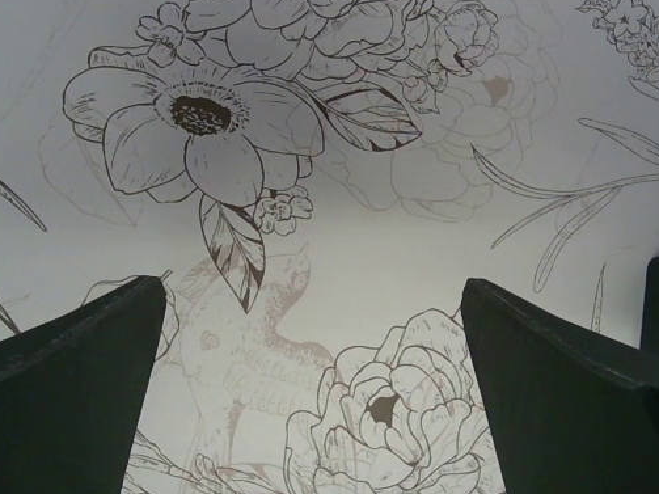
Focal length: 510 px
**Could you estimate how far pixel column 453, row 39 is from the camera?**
217 mm.

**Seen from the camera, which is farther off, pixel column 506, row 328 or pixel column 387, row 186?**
Pixel column 387, row 186.

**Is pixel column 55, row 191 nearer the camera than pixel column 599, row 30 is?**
Yes.

